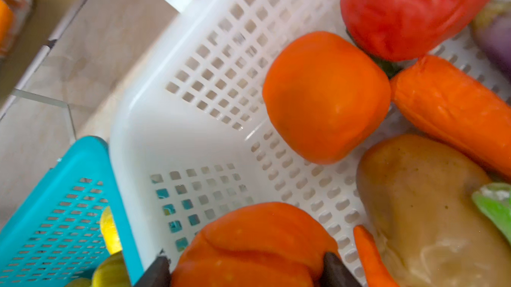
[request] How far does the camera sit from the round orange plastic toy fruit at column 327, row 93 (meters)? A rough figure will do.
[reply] around 0.13m
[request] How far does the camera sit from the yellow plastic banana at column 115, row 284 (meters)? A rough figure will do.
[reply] around 0.14m
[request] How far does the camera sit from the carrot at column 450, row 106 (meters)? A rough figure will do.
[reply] around 0.13m
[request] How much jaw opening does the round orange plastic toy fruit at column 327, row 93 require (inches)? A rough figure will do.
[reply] around 3in
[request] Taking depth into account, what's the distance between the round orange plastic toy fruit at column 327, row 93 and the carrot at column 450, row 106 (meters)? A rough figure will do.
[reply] around 0.06m
